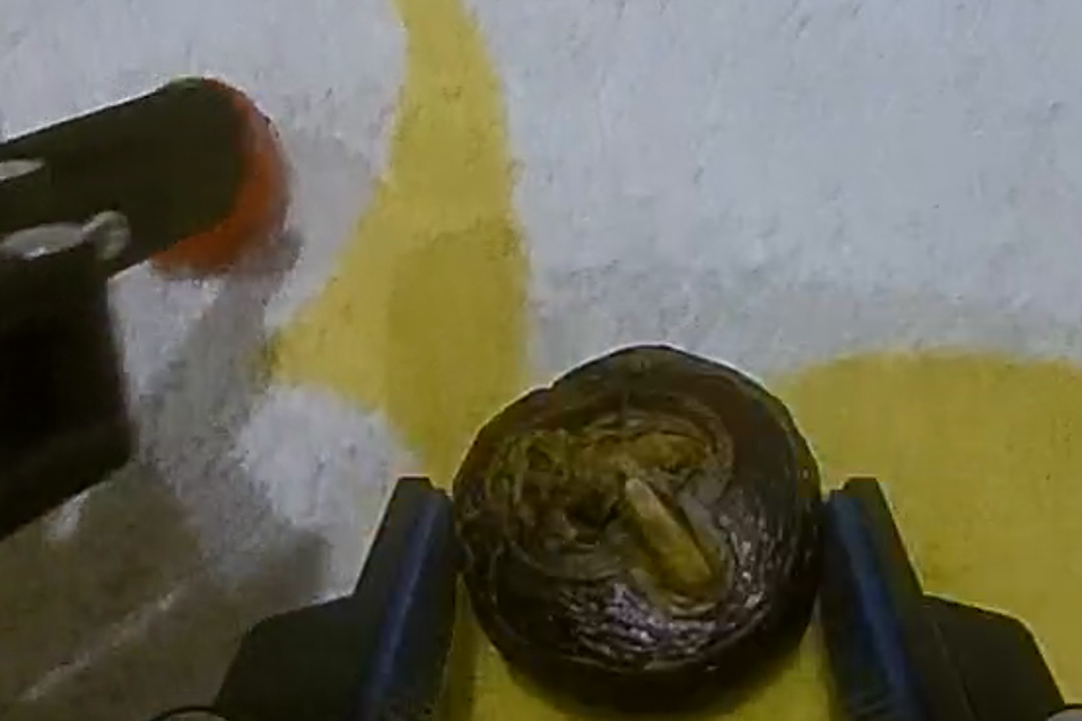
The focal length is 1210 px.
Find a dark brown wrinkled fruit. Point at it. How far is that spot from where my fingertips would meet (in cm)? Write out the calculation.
Where the fingertips would meet: pixel (637, 547), depth ~ 12.9 cm
Dark brown wrinkled fruit: pixel (636, 508), depth ~ 11.2 cm
Forward = object depth - fingertip depth = 11.2 - 12.9 = -1.7 cm
Right of the fingertips ~ 0.0 cm
Down from the fingertips ~ -0.9 cm
Total distance = sqrt(forward**2 + right**2 + down**2) = sqrt((-1.7)**2 + 0.0**2 + (-0.9)**2) = 1.9 cm
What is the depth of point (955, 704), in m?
0.082
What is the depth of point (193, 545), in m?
0.146
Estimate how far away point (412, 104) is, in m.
0.189
